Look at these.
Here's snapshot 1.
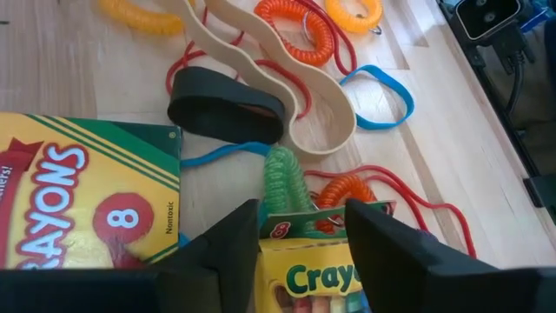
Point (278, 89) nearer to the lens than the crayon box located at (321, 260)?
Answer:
no
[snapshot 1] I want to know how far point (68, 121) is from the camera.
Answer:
0.098 m
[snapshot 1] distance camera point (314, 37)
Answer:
0.184 m
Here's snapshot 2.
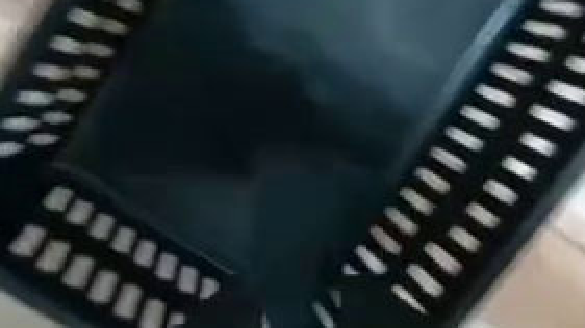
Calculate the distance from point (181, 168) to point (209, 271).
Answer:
0.031 m
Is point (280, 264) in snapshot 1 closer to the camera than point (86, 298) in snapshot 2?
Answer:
yes
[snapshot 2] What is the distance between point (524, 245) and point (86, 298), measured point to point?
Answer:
0.098 m
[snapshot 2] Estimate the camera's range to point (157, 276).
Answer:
0.175 m
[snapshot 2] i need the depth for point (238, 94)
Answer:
0.189 m
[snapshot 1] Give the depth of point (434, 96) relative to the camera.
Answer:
0.228 m
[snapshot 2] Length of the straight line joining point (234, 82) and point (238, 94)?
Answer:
0.004 m
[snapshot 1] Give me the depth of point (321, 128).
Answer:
0.164 m
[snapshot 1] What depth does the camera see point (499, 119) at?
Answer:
0.261 m
